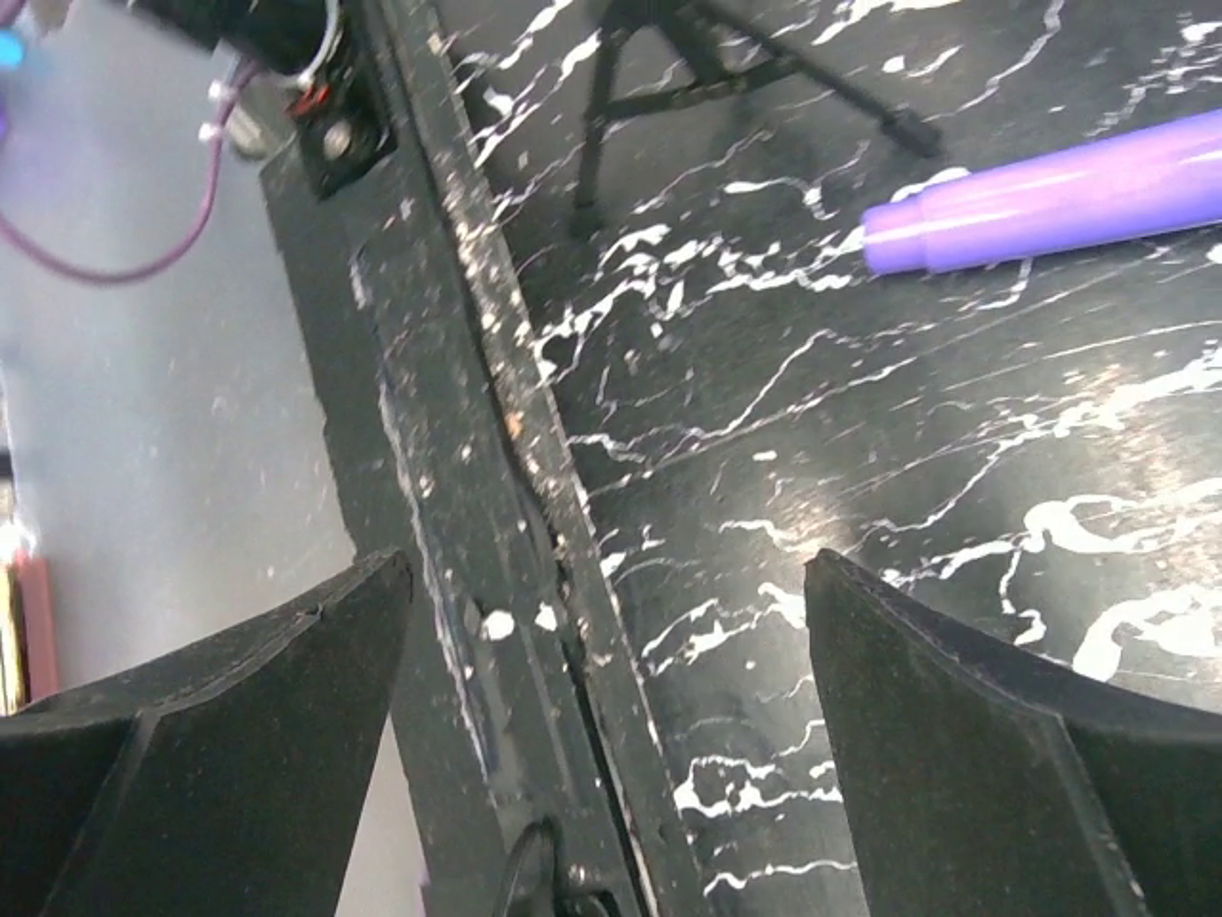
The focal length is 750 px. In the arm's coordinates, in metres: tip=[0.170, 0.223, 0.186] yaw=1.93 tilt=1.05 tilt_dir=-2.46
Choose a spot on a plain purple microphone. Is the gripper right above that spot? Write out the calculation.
Plain purple microphone: pixel (1142, 182)
Going straight down, the gripper lands at: (817, 554)
Gap right in the picture ~ 0.112 m
Gap up in the picture ~ 0.115 m
Picture right, in the arm's axes = (cos(yaw), sin(yaw)) = (cos(1.93), sin(1.93)) = (-0.352, 0.936)
Picture up, in the arm's axes = (-sin(yaw), cos(yaw)) = (-0.936, -0.352)
Move = gap right * picture right + gap up * picture up = 0.112 * (-0.352, 0.936) + 0.115 * (-0.936, -0.352) = (-0.147, 0.064) m
New position = tip + move = (0.170, 0.223) + (-0.147, 0.064) = (0.023, 0.287) m
Distance to move = sqrt((-0.147)**2 + 0.064**2) = 0.160 m
Lined up (within 0.02 m)? 0.160 >= 0.02, so no
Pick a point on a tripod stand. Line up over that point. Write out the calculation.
Tripod stand: pixel (680, 37)
Going straight down, the gripper lands at: (817, 554)
Gap right in the picture ~ -0.035 m
Gap up in the picture ~ 0.202 m
Picture right, in the arm's axes = (cos(yaw), sin(yaw)) = (cos(1.93), sin(1.93)) = (-0.352, 0.936)
Picture up, in the arm's axes = (-sin(yaw), cos(yaw)) = (-0.936, -0.352)
Move = gap right * picture right + gap up * picture up = -0.035 * (-0.352, 0.936) + 0.202 * (-0.936, -0.352) = (-0.177, -0.104) m
New position = tip + move = (0.170, 0.223) + (-0.177, -0.104) = (-0.007, 0.119) m
Distance to move = sqrt((-0.177)**2 + (-0.104)**2) = 0.205 m
Lined up before the move (within 0.02 m)? 0.205 >= 0.02, so no
